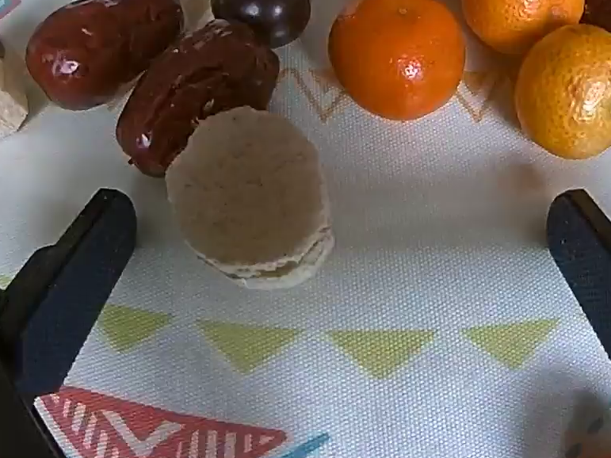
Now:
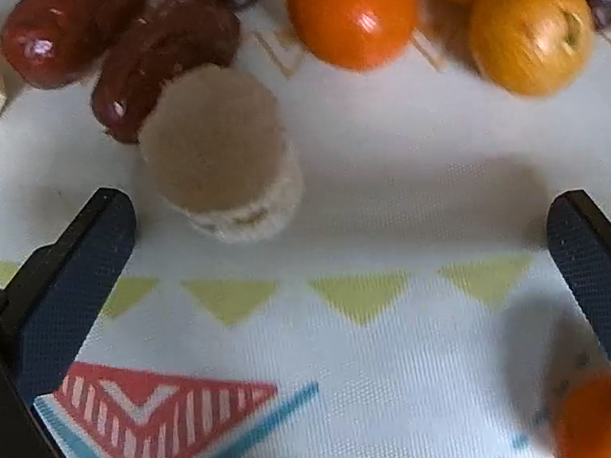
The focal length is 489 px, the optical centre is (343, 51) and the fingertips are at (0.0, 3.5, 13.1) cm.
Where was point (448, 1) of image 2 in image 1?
[494, 52]
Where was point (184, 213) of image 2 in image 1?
[207, 260]
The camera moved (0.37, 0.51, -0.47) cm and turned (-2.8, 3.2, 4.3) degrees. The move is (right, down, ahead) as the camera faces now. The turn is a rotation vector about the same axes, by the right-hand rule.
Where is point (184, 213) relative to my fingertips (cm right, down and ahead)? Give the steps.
In image 1: (207, 260)
Lens distortion: too large to triangulate
Depth by eye ~ 8.6 cm
Right of the camera ~ -3.0 cm
Down from the camera ~ 3.1 cm
From the fingertips = (right, down, depth) - fingertips = (-3.0, 3.1, 8.6) - (0.0, 3.5, 13.1) = (-3.0, -0.4, -4.5) cm
Between the fingers? maybe
